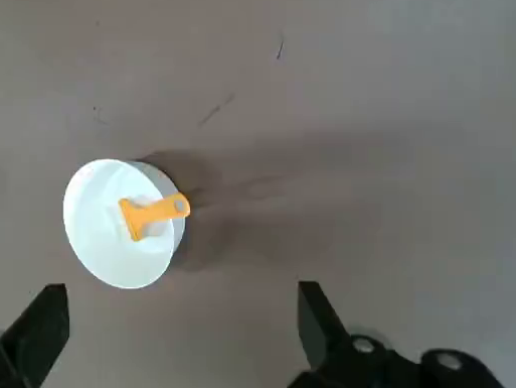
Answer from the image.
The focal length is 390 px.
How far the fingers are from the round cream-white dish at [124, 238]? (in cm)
approx. 24.8 centimetres

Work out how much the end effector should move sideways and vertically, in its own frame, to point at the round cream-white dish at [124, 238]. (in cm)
7.6 centimetres left and 6.3 centimetres down

